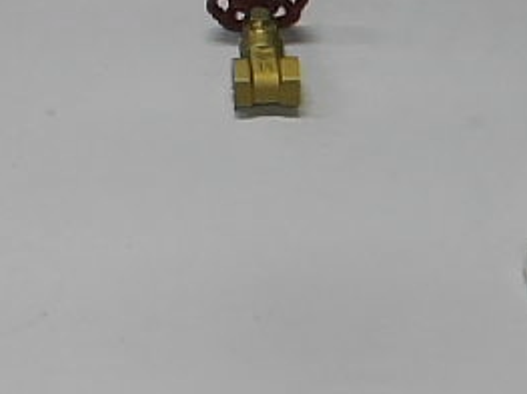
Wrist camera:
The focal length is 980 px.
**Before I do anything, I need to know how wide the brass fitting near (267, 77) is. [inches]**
It measures about 1.0 inches.

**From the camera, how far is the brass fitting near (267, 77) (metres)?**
Looks like 0.481 metres.

